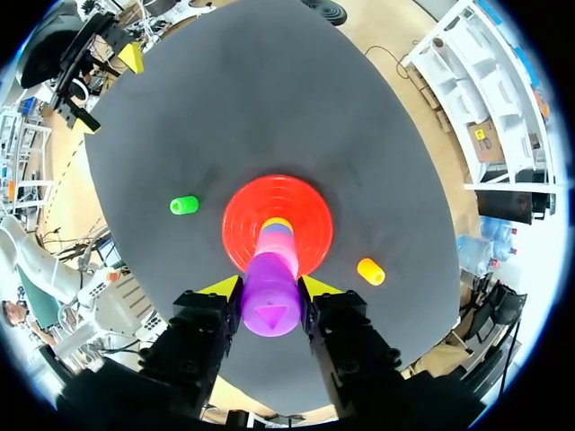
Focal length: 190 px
- the purple cylinder at pixel (270, 299) distance from viewpoint: 8 centimeters
- camera-to-surface at (313, 58) distance: 27 centimeters
- depth of the surface at (315, 162): 29 centimeters
- depth reading for the surface at (178, 116): 29 centimeters
- the surface at (249, 246) distance to camera: 28 centimeters
- camera depth of the surface at (420, 308): 31 centimeters
- the surface at (134, 172) depth estimate: 30 centimeters
- the surface at (200, 80) depth: 28 centimeters
